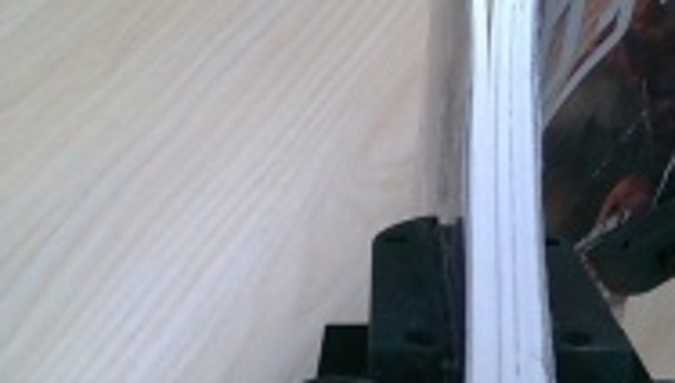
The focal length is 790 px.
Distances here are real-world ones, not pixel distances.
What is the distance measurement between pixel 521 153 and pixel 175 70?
0.376 m

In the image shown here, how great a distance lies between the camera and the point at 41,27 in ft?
1.513

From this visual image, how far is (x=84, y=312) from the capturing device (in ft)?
1.170

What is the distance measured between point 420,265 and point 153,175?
12.40 inches

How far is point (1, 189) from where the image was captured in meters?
0.397

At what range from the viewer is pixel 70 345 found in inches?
13.69

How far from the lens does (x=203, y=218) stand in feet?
1.256

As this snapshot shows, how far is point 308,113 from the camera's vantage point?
0.418 metres

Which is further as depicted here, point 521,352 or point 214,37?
point 214,37

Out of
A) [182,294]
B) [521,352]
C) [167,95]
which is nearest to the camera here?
[521,352]

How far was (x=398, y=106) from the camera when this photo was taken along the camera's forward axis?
0.418 meters

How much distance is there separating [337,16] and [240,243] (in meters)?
0.157

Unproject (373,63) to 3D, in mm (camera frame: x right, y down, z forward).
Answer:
(21, -70, 436)

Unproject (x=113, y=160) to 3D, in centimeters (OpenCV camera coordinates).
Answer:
(-11.1, -1.5, 40.5)

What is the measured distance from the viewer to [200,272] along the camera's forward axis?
1.199 ft

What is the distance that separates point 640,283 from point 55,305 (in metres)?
0.254

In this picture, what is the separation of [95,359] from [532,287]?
30.1 cm

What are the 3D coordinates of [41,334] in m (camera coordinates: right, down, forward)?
(-0.129, 0.063, 0.352)

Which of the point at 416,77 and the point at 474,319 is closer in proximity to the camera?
the point at 474,319

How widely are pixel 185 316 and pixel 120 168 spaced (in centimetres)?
9.2

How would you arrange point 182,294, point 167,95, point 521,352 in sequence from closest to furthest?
point 521,352 → point 182,294 → point 167,95

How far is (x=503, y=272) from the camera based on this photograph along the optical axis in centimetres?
7.6
